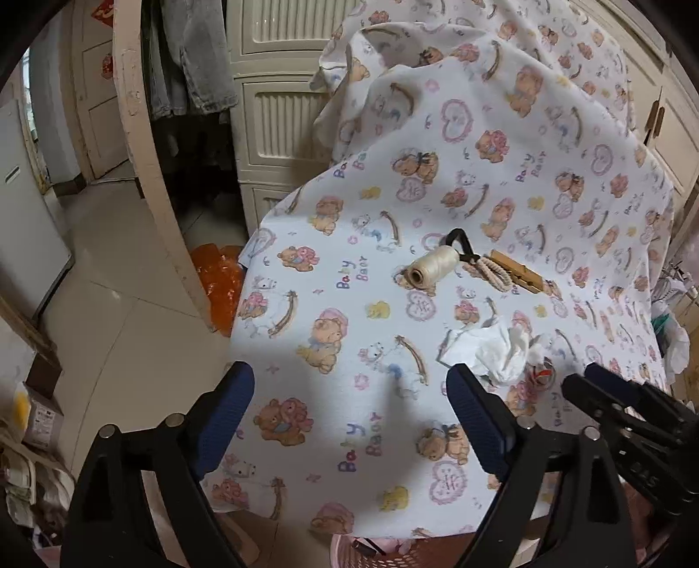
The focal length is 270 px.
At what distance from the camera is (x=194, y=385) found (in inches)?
20.93

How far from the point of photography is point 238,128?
0.435 m

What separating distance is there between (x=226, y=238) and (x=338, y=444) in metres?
0.866

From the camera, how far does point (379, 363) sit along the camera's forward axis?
0.170 m

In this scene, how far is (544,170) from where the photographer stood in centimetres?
17.8

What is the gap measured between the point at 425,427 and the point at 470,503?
6.2cm

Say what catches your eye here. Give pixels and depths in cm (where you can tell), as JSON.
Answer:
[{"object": "thread spool", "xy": [433, 268]}, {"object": "small red-and-white wrapper", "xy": [540, 378], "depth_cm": 16.7}, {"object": "pink basket", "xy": [350, 553]}, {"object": "bear-print sheet", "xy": [350, 349], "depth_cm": 17.4}, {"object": "crumpled white tissue", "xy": [498, 349], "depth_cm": 16.8}]

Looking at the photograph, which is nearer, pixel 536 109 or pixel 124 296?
pixel 536 109

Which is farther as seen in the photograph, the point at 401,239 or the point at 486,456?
the point at 401,239

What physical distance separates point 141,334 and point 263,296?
2.158 ft

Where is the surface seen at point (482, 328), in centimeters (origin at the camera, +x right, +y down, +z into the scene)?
(10.0, 2.8, 18.2)

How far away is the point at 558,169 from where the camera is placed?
0.172 metres

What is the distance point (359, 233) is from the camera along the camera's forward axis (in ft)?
0.803

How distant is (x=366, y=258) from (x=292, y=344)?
10.0 cm

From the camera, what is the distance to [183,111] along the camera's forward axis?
375 mm

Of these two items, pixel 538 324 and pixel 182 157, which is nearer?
pixel 538 324

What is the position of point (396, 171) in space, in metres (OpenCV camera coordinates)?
(0.037, -0.091, 0.188)

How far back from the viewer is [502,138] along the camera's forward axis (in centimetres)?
16.7
